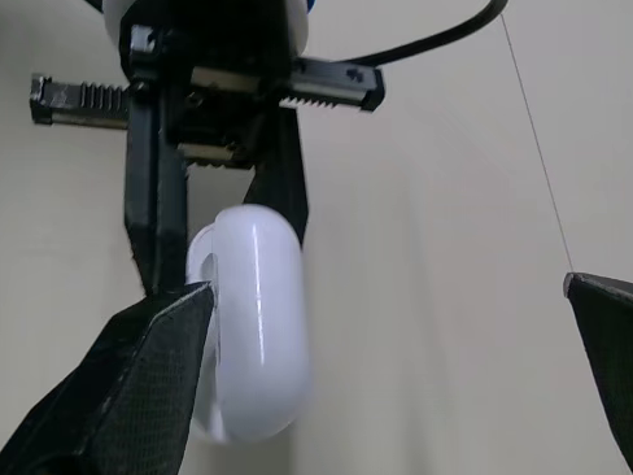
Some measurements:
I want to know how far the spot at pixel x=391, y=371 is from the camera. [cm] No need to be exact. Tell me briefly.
In this image, the depth of the spot at pixel x=391, y=371 is roughly 26 centimetres.
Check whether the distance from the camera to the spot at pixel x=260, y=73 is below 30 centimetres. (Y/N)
Y.
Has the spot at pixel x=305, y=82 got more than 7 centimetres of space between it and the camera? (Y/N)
Y.
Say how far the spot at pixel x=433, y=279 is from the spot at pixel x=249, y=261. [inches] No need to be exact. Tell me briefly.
The spot at pixel x=433, y=279 and the spot at pixel x=249, y=261 are 8 inches apart.
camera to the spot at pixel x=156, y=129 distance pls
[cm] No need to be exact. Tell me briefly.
The spot at pixel x=156, y=129 is at a depth of 14 centimetres.
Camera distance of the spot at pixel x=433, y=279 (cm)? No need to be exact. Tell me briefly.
The spot at pixel x=433, y=279 sits 29 centimetres from the camera.
